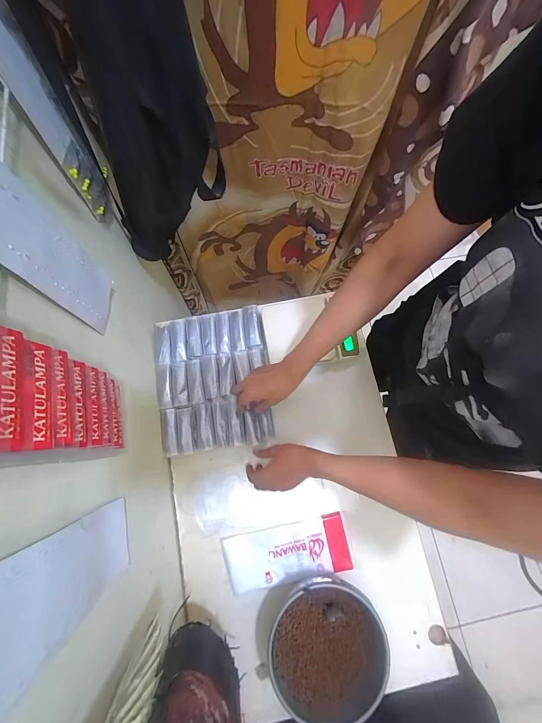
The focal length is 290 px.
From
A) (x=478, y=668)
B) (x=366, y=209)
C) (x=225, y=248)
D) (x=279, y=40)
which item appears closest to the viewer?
(x=279, y=40)

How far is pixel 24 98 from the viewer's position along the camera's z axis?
34.4cm

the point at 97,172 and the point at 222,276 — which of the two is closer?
the point at 97,172

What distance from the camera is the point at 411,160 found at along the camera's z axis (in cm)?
63.2

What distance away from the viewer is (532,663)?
106.7 centimetres

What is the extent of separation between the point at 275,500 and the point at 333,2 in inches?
33.89

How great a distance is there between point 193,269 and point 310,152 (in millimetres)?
524

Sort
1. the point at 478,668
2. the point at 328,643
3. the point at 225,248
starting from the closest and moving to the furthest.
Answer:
1. the point at 328,643
2. the point at 225,248
3. the point at 478,668

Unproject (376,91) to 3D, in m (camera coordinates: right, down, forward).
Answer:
(0.192, -0.493, 0.528)

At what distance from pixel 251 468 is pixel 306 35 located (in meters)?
0.753

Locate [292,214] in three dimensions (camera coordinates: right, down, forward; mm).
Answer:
(61, -428, 843)

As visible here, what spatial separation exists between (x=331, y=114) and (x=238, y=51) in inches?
7.87

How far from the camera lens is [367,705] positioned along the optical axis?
0.479 m

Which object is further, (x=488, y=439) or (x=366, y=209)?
(x=366, y=209)

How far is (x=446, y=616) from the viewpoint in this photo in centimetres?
119.2

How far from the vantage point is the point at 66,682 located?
0.317m

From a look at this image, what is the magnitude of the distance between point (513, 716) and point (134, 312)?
1.900 meters

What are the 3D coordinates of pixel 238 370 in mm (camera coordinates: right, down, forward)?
(-73, 20, 662)

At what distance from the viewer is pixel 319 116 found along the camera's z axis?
58.4 centimetres

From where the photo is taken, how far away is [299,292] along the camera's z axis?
4.162 feet

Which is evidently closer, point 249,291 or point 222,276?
point 222,276

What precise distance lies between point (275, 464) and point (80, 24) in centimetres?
74.4

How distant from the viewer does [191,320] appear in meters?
0.686
